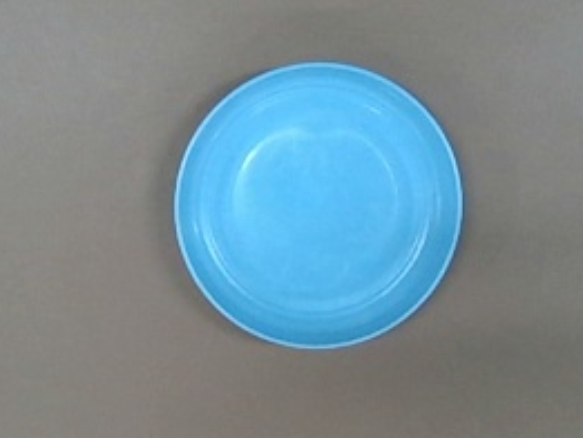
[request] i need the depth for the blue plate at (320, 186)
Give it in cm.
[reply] 62 cm
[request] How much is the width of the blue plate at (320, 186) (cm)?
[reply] 20 cm
